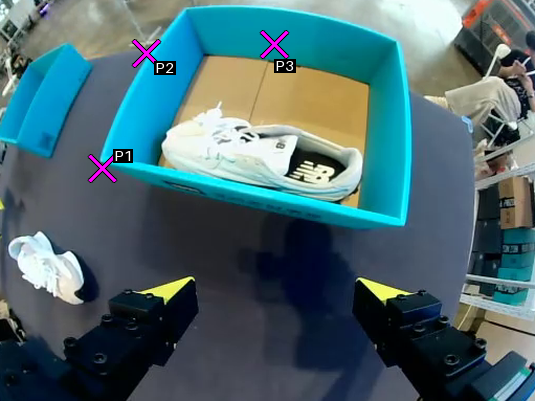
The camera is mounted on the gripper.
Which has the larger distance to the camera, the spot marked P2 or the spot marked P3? The spot marked P2
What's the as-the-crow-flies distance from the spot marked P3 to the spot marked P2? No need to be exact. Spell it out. Three hundred forty-three millimetres
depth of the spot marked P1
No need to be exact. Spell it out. Three hundred sixty-seven millimetres
